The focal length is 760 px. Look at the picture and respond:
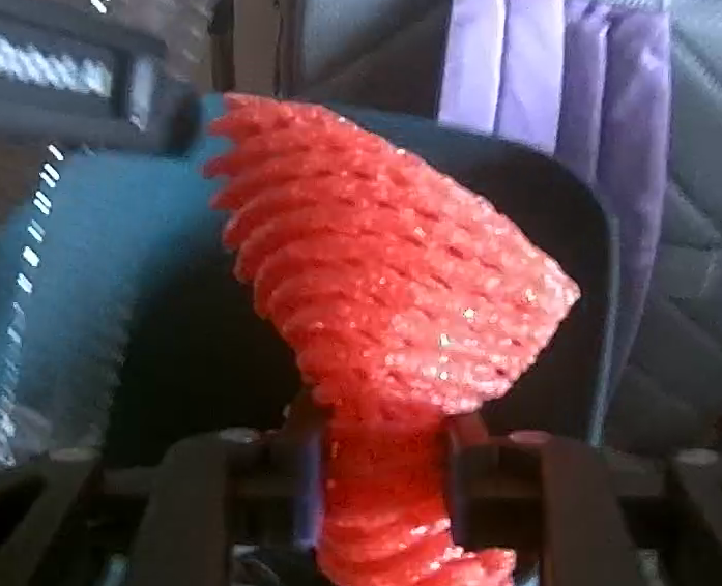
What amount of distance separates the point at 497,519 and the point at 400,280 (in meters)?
0.04

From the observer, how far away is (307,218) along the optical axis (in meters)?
0.13

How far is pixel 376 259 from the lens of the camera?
0.13 m

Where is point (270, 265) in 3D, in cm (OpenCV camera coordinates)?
(-1.6, -0.5, 13.5)

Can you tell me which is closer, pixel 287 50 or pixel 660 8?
pixel 660 8

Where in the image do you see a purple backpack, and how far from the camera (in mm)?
(572, 58), 334 mm

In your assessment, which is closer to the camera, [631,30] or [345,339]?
[345,339]

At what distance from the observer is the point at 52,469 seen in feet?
0.29

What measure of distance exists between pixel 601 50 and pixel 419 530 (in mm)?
273

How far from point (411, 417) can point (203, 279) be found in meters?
0.29

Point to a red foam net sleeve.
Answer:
[394, 275]

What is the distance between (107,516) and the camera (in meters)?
0.09

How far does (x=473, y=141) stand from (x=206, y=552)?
0.27 metres

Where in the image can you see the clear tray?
(41, 182)

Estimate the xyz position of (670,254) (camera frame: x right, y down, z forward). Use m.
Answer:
(0.167, -0.019, 0.398)

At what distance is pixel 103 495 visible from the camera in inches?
3.47

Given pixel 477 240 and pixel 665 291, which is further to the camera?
pixel 665 291

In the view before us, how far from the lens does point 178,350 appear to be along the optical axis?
0.40m

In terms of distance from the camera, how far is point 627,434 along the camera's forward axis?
1.671 ft

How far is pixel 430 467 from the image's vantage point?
122 millimetres
